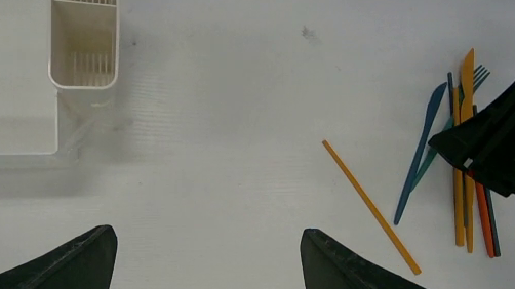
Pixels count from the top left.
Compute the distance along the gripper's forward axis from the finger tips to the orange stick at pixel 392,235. Estimated 16.6 cm.
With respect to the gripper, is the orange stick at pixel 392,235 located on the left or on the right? Right, as far as I can tell.
